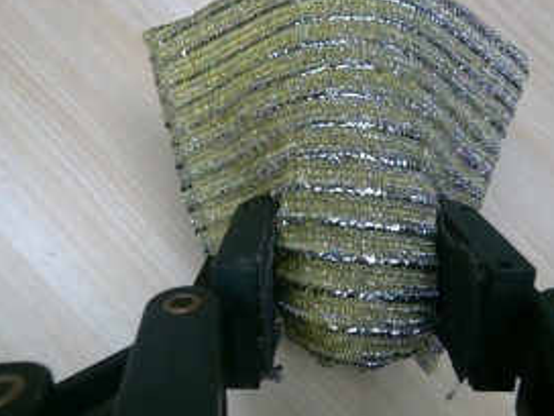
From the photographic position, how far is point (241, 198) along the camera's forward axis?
0.100m

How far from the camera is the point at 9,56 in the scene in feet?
0.542

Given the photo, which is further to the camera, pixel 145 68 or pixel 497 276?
pixel 145 68

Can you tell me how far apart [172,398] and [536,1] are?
0.205 m

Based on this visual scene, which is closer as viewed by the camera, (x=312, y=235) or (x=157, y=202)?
(x=312, y=235)

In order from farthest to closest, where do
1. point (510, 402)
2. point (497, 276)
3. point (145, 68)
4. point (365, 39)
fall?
point (145, 68), point (510, 402), point (365, 39), point (497, 276)

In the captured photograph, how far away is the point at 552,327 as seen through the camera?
2.38 inches

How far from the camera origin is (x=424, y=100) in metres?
0.093

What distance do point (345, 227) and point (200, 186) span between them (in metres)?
0.040

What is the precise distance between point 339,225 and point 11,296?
0.392 feet

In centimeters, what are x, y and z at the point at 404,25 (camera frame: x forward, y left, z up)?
(9.4, -2.8, 4.0)

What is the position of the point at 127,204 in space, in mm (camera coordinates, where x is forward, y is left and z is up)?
(156, 51, 1)

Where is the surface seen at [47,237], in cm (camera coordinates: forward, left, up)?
(15.3, 7.6, -1.0)

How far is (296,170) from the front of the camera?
0.294ft

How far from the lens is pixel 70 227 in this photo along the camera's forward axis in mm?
154

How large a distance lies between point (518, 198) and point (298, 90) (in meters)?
0.111

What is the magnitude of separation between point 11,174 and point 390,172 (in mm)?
133

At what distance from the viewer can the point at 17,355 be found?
146 millimetres

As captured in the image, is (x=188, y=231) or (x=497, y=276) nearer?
(x=497, y=276)

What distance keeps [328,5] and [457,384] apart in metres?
0.126

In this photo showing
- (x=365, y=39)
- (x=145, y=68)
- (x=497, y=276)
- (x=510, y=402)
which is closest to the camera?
(x=497, y=276)

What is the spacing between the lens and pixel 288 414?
14.4 centimetres

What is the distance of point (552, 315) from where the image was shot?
0.206 feet
